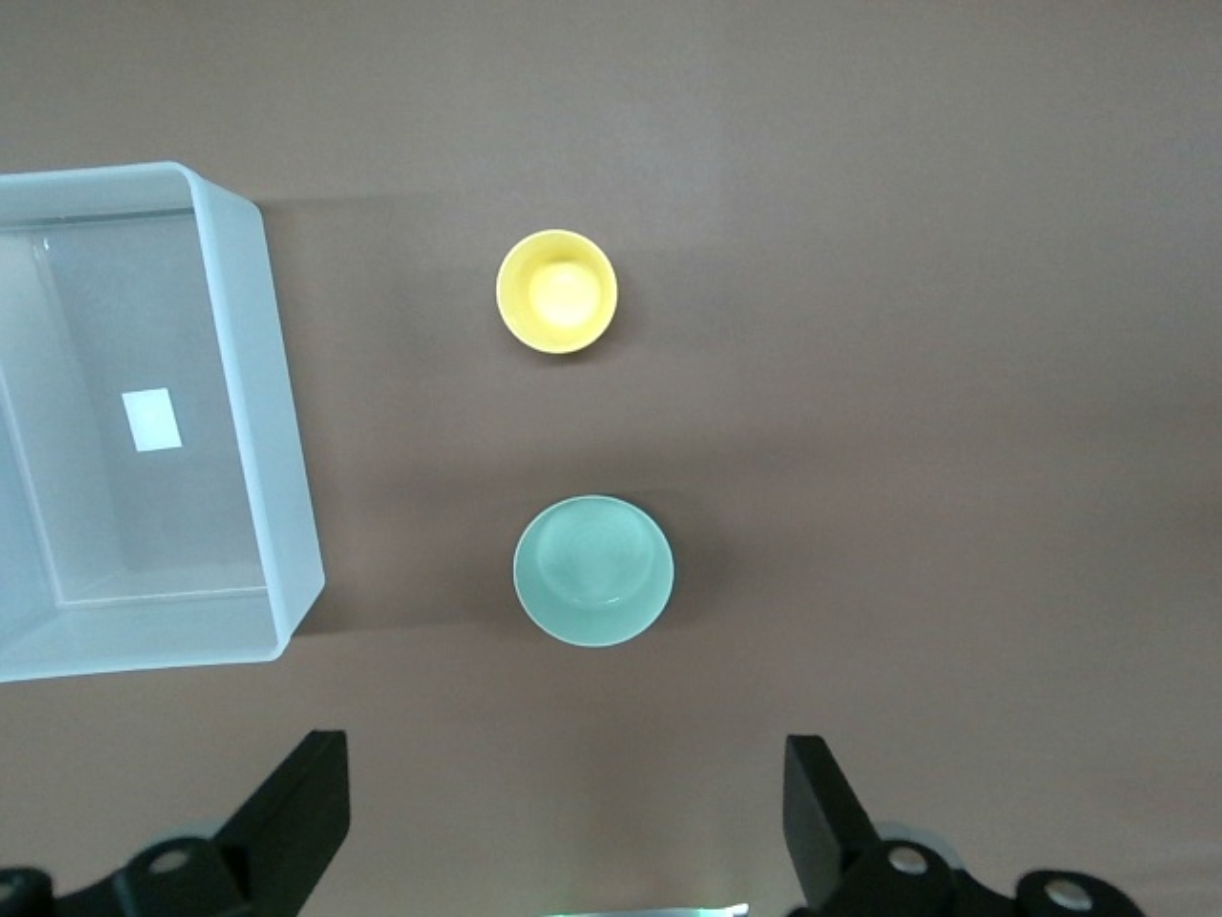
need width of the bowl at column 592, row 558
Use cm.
approximately 12.4 cm
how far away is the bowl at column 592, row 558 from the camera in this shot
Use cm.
approximately 59.5 cm
